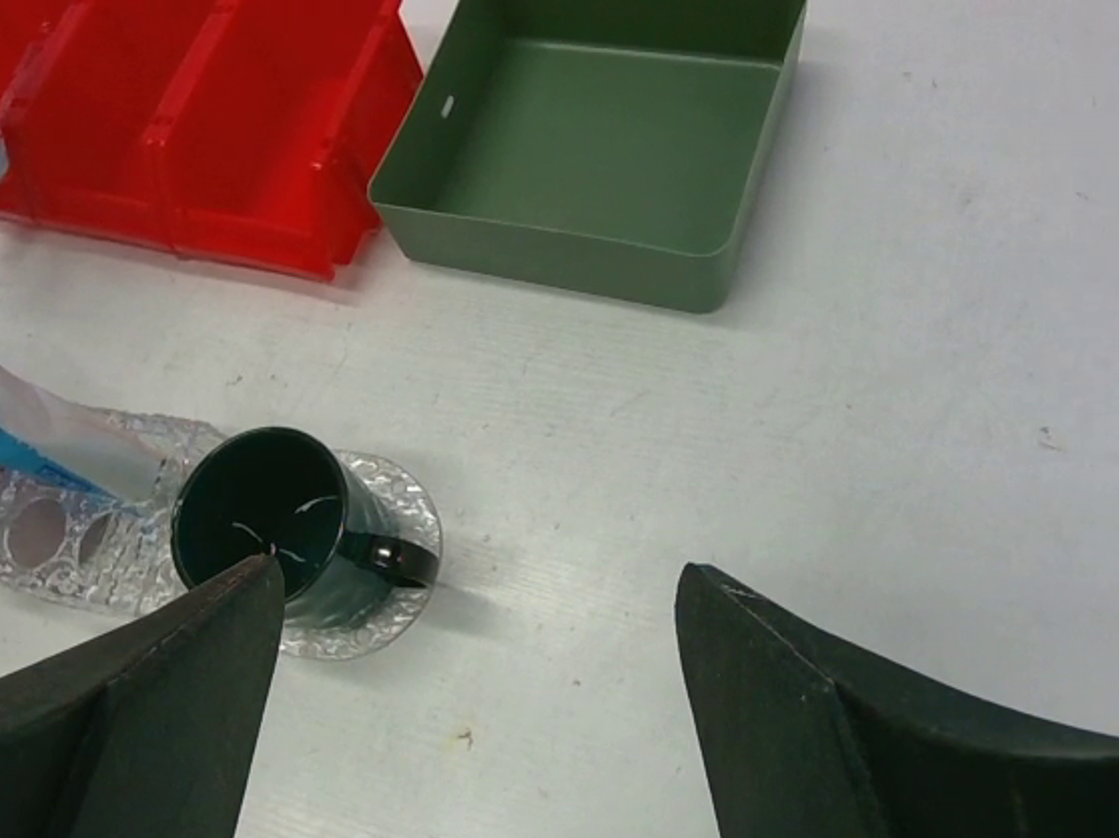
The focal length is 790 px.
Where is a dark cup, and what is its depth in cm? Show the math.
Position in the image: (269, 492)
Opposite edges: (202, 461), (358, 617)
Size in the image = sqrt((358 - 202)^2 + (617 - 461)^2) = 221 px
Actual size ≈ 10.7 cm
Distance from the camera = focal length * actual size / size in the image = 790 * 10.7 / 221 = 38.2 cm
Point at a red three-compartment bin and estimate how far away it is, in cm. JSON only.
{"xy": [195, 129], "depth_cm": 48.5}
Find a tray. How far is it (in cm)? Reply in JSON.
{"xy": [582, 145], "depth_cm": 48.8}
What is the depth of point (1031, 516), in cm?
36.1
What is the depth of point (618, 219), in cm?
46.4
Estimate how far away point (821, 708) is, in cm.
8.5
